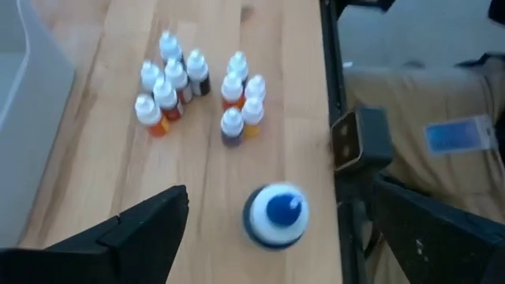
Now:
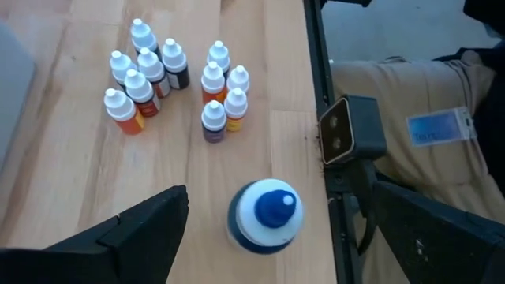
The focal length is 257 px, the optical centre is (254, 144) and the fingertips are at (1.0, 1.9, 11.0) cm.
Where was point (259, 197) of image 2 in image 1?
[270, 199]
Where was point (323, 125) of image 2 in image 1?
[334, 133]
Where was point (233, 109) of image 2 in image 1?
[250, 117]
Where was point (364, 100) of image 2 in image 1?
[373, 112]
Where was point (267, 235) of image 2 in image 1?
[276, 234]
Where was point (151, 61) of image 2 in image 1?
[177, 71]
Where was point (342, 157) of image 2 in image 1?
[350, 164]
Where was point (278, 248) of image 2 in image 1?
[286, 246]
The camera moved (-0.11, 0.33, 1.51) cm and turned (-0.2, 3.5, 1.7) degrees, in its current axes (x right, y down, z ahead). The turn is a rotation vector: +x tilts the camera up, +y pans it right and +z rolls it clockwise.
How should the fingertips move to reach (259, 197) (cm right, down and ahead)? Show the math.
In image 1: (270, 199)
Lens distortion: small
Corrected for the turn = (270, 199) rotated by (0.2, -3.5, -1.7) degrees = (256, 198)
Parallax in x = 256 − 259 = -3 px, too small to triangulate
Depth by eye ≈ 10.2 cm
Right of the camera = (x − centre x) × depth ÷ focal length = (259 − 254) × 10.2 ÷ 257 = 0.2 cm
Down from the camera = (y − centre y) × depth ÷ focal length = (197 − 144) × 10.2 ÷ 257 = 2.1 cm
From the fingertips = (right, down, depth) − fingertips = (0.2, 2.1, 10.2) − (1.0, 1.9, 11.0) = (-0.8, 0.2, -0.8) cm
Is that point where the fingertips would close? yes
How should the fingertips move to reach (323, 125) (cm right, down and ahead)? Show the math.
In image 1: (334, 133)
Lens distortion: small
Corrected for the turn = (334, 133) rotated by (0.2, -3.5, -1.7) degrees = (317, 130)
Parallax in x = 317 − 323 = -6 px, too small to triangulate
Depth by eye ≈ 21.4 cm
Right of the camera = (x − centre x) × depth ÷ focal length = (323 − 254) × 21.4 ÷ 257 = 5.7 cm
Down from the camera = (y − centre y) × depth ÷ focal length = (125 − 144) × 21.4 ÷ 257 = -1.6 cm
From the fingertips = (right, down, depth) − fingertips = (5.7, -1.6, 21.4) − (1.0, 1.9, 11.0) = (4.7, -3.5, 10.4) cm
Is that point where the fingertips would close? no
